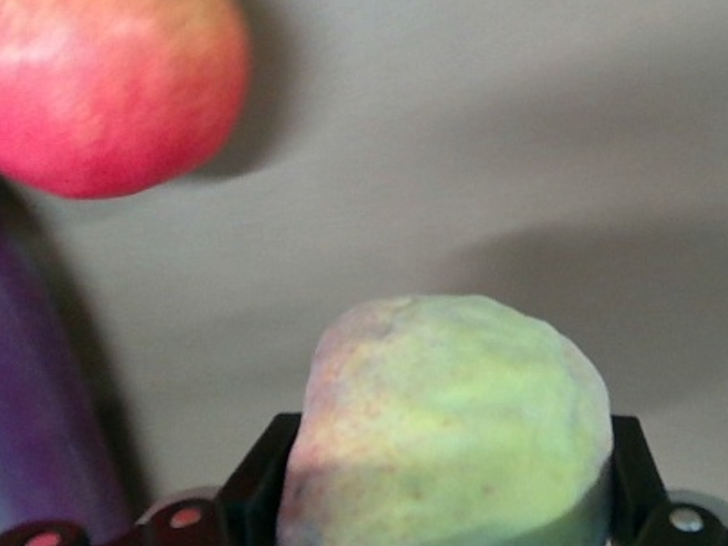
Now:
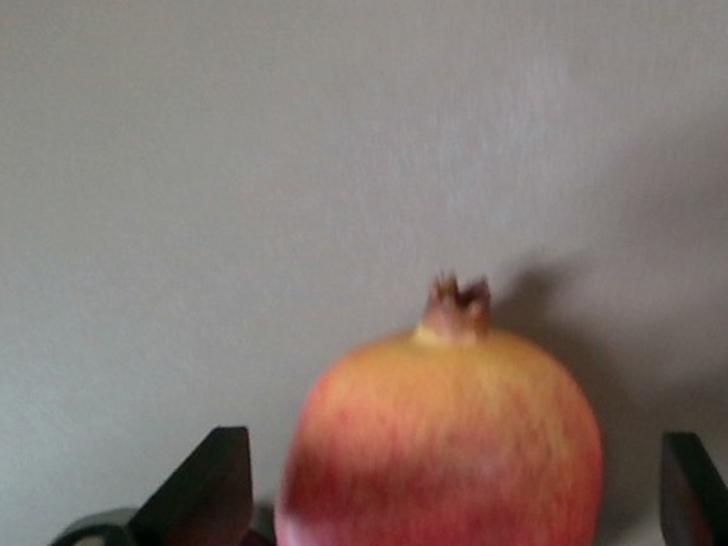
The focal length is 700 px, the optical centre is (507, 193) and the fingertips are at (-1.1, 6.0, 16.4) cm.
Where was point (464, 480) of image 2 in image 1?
[105, 9]
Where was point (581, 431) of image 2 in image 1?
[221, 19]
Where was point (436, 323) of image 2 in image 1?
out of view
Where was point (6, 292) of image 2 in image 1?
out of view
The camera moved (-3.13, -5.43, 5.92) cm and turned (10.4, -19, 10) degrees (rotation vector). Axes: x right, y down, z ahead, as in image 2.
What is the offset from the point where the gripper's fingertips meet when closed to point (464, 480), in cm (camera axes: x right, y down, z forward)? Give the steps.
In image 1: (105, 9)
Lens distortion: small
With the camera's turn undone = (105, 9) rotated by (-10.4, 19, -10) degrees = (366, 198)
Disparity in y = 198 - 480 = -282 px
Pixels from centre = 198 - 193 = 5 px
Depth = (focal length * move down - pixels from centre * move ahead) / disparity = (700 * (-5.43) - 5 * 5.92) / (-282) = (-3801 - 29.6) / (-282) = -3830.6 / (-282) = 13.6 cm
Right of the camera = (x - centre x) * depth / focal length = (464 - 507) * 13.6 / 700 = -0.8 cm
Down from the camera = (y - centre y) * depth / focal length = (480 - 193) * 13.6 / 700 = 5.6 cm
Offset = (right, down, depth) - fingertips = (-0.8, 5.6, 13.6) - (-1.1, 6.0, 16.4) = (0.3, -0.4, -2.8) cm
Would the fingertips close on that exact spot? maybe
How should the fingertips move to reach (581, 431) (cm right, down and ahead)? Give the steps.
In image 1: (221, 19)
Lens distortion: small
With the camera's turn undone = (221, 19) rotated by (-10.4, 19, -10) degrees = (458, 186)
Disparity in y = 186 - 431 = -245 px
Pixels from centre = 186 - 193 = -7 px
Depth = (focal length * move down - pixels from centre * move ahead) / disparity = (700 * (-5.43) - (-7) * 5.92) / (-245) = (-3801 - (-41.44)) / (-245) = -3759.56 / (-245) = 15.3 cm
Right of the camera = (x - centre x) * depth / focal length = (581 - 507) * 15.3 / 700 = 1.6 cm
Down from the camera = (y - centre y) * depth / focal length = (431 - 193) * 15.3 / 700 = 5.2 cm
Offset = (right, down, depth) - fingertips = (1.6, 5.2, 15.3) - (-1.1, 6.0, 16.4) = (2.7, -0.8, -1.1) cm
Would the fingertips close on that exact spot? maybe
